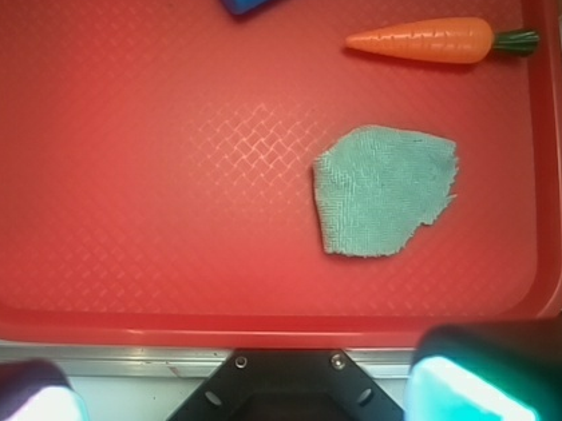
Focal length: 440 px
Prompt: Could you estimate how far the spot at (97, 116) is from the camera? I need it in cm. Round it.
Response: 30 cm

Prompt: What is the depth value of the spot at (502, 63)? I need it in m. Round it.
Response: 0.33 m

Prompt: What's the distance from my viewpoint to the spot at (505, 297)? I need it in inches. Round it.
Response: 12 in

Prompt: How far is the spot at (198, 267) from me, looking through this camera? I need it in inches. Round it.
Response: 12 in

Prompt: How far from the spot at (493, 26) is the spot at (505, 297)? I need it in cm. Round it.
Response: 20 cm

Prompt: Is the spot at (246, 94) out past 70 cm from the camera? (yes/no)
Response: No

